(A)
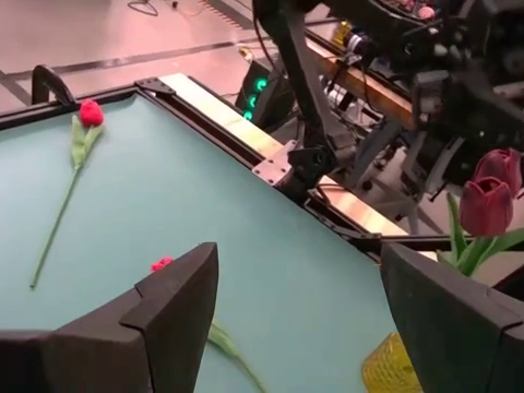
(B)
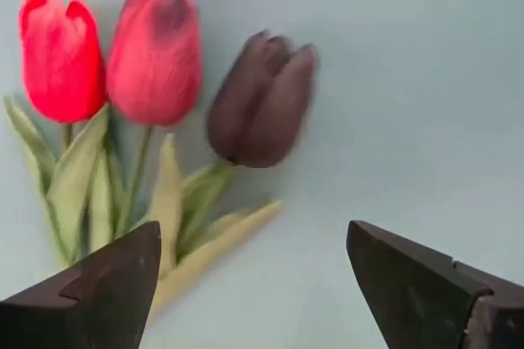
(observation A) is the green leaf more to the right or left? Right.
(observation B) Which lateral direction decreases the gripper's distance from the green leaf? Left.
